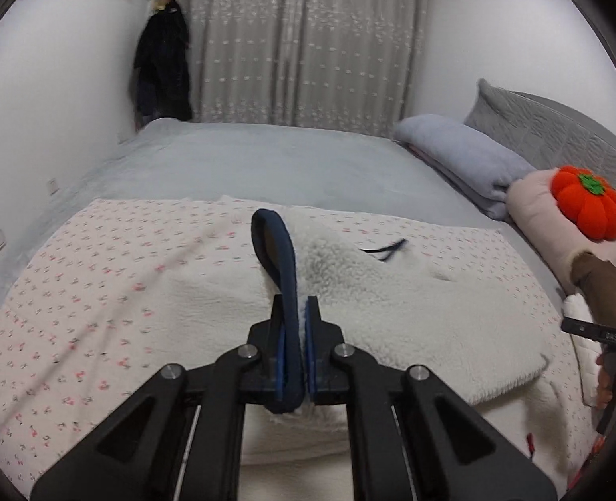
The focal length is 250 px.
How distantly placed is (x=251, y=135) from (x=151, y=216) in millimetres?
747

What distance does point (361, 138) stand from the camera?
1243 mm

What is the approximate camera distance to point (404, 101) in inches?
80.24

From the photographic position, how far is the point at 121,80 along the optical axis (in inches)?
42.05

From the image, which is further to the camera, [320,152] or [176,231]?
[320,152]

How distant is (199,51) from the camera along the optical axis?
137.9cm

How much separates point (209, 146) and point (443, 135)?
1066 mm

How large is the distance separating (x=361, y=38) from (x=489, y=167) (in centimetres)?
185.2

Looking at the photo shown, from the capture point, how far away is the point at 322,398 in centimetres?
6.6

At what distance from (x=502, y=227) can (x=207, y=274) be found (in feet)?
3.058

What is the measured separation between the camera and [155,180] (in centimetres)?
58.0

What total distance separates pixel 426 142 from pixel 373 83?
4.482 feet

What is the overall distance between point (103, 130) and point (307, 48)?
1.766 meters

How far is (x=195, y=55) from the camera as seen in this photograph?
4.575 feet

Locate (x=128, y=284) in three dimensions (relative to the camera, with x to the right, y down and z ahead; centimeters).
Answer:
(-25.9, 5.2, 28.1)

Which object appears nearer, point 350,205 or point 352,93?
point 350,205

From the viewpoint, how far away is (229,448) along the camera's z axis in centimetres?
4.1

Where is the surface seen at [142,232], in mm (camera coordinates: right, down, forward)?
(-306, -32, 378)

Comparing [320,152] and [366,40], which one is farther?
[366,40]

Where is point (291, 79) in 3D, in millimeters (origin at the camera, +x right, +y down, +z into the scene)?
(-129, -1492, 1761)

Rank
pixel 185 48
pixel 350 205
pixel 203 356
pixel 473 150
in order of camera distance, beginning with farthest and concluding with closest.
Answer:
1. pixel 185 48
2. pixel 473 150
3. pixel 350 205
4. pixel 203 356

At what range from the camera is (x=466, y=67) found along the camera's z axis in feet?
4.158

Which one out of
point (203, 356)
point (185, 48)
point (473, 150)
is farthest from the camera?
point (185, 48)
